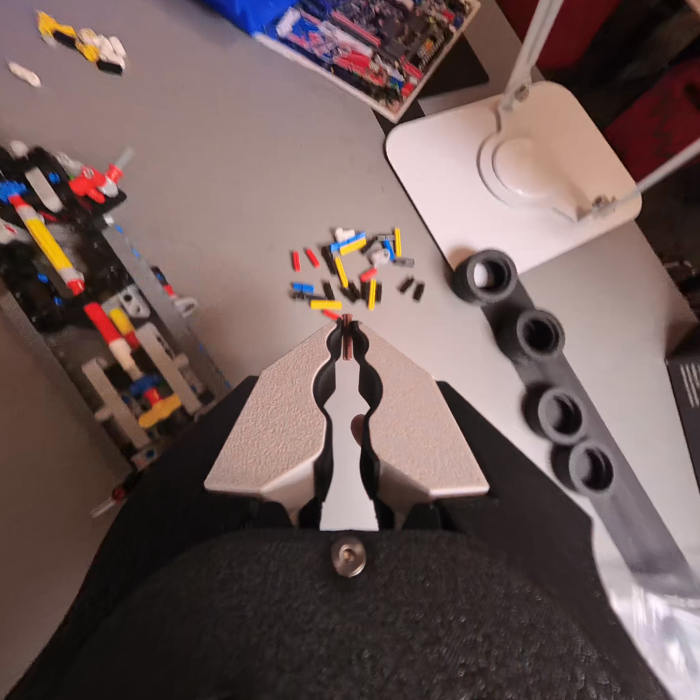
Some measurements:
Q: Please identify which of the point at (304, 665) and the point at (395, 39) is nearest the camera.
A: The point at (304, 665) is nearer the lens.
Q: is the point at (673, 197) behind the point at (316, 231) depth-wise
Answer yes or no.
A: Yes.
Q: What depth would a depth sensor at the camera report for the point at (58, 600)?
A: 16.8 cm.
Q: How far does the point at (349, 26) lie from the point of view of this shot?
A: I'd estimate 28.8 cm.
